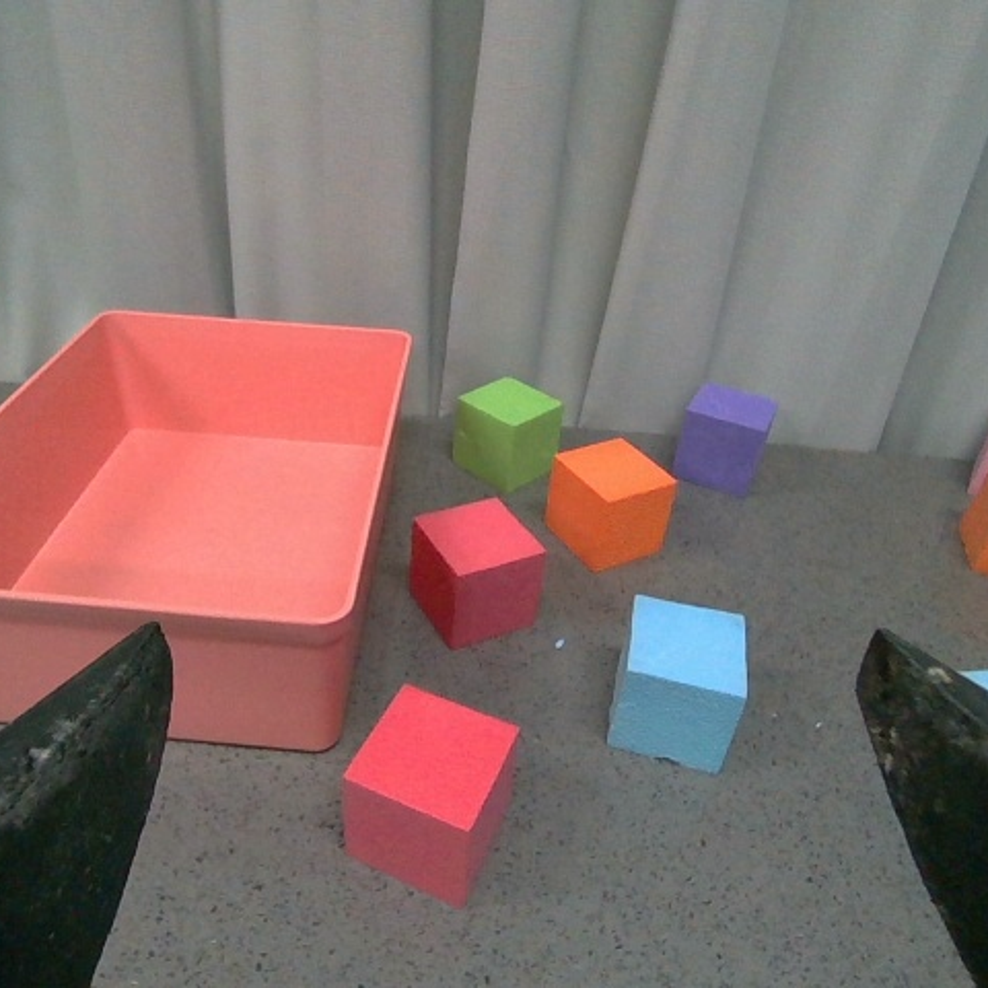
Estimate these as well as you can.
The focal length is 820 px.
> how far is the hand from the red cube @ 427,783 at the finger tips
approximately 25.9 cm
